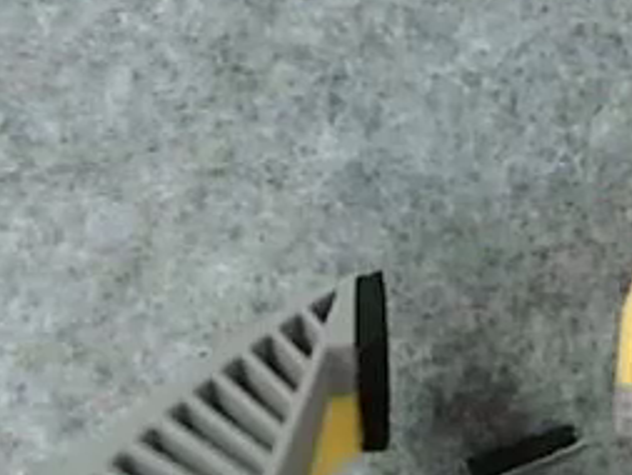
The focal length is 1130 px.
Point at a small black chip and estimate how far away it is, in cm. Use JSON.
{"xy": [523, 458], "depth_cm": 13.0}
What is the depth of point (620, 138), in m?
0.135
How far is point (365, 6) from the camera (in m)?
0.138
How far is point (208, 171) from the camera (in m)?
0.138
